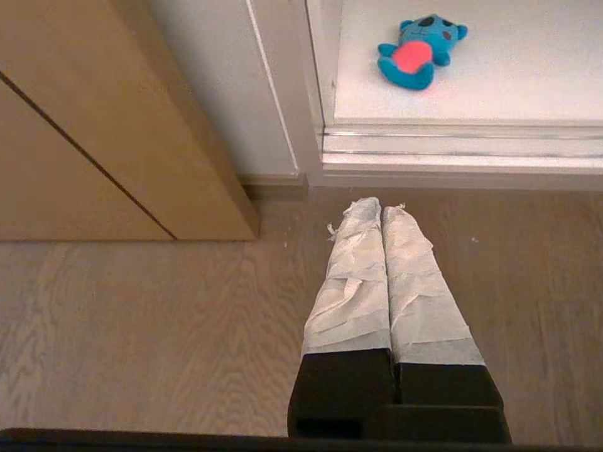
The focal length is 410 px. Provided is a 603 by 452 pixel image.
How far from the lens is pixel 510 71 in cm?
76.0

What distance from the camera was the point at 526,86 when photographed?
74.1cm

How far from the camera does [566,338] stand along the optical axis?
613 mm

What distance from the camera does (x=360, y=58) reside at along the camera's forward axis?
0.83 meters

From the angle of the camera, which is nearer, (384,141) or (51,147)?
(51,147)

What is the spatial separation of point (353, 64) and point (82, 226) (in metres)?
0.59

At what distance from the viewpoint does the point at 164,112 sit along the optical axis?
0.46 m

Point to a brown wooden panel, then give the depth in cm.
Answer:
(65,122), 48.5 cm

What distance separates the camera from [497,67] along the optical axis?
76.8 centimetres

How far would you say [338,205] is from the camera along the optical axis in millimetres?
772

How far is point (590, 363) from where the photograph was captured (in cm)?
59.3

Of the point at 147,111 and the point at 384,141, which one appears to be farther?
the point at 384,141

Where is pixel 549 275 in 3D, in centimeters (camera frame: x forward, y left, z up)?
(66.1, -42.9, -8.5)

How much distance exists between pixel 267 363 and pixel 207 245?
25.0 centimetres

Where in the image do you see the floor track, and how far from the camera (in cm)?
(526, 147), 69.7 cm

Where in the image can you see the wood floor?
(93, 326)

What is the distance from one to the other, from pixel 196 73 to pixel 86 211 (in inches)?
11.94

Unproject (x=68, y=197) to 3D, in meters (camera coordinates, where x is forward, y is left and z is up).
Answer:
(0.647, 0.349, 0.043)

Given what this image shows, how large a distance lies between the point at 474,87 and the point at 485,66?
0.06m

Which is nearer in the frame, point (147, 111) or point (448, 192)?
point (147, 111)
